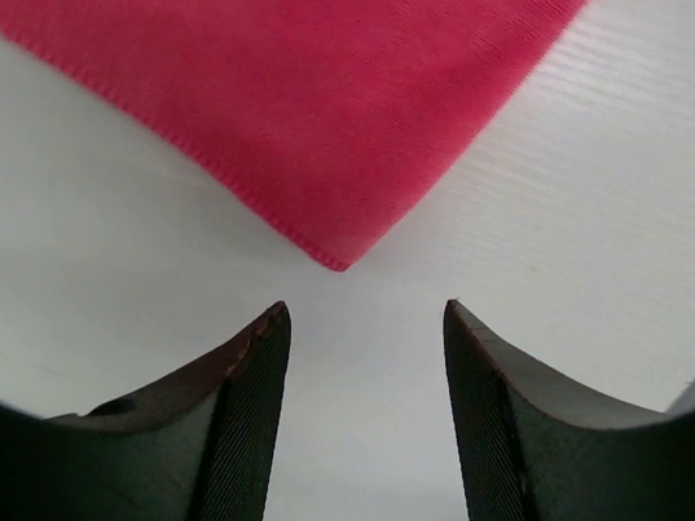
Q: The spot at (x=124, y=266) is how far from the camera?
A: The spot at (x=124, y=266) sits about 217 millimeters away.
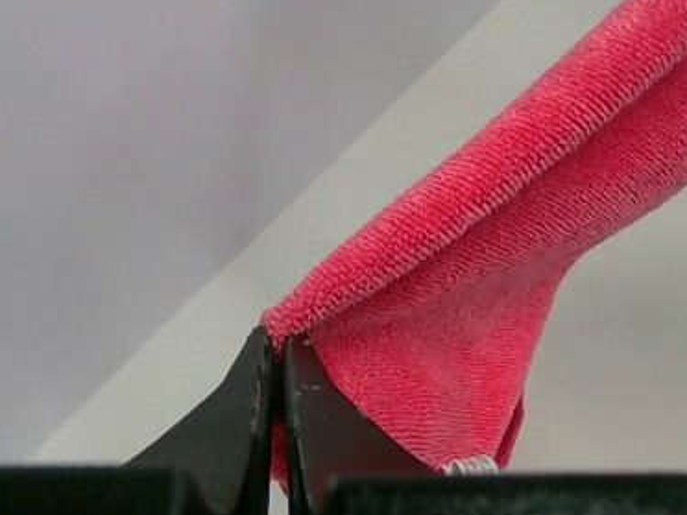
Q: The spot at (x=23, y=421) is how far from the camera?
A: The spot at (x=23, y=421) sits about 805 millimeters away.
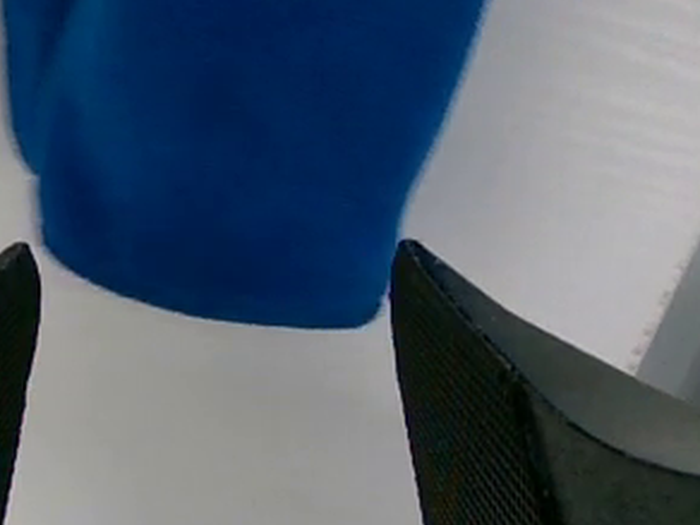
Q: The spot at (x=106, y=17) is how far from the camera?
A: The spot at (x=106, y=17) sits about 185 millimeters away.
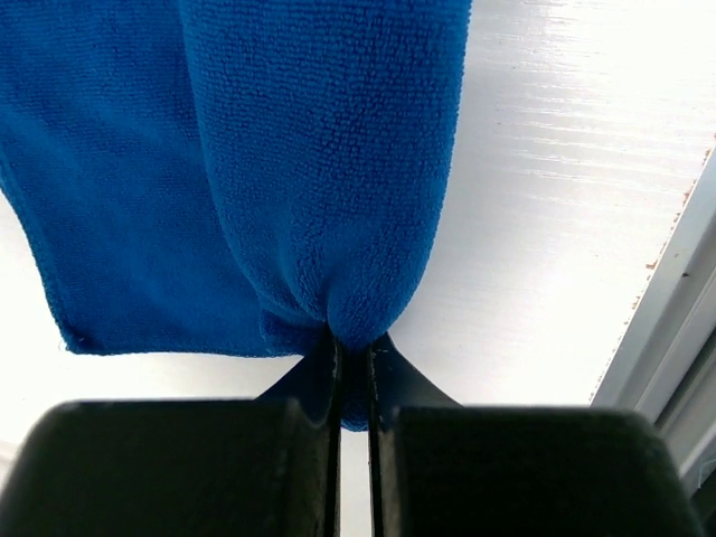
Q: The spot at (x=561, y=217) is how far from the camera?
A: The spot at (x=561, y=217) sits about 129 millimeters away.
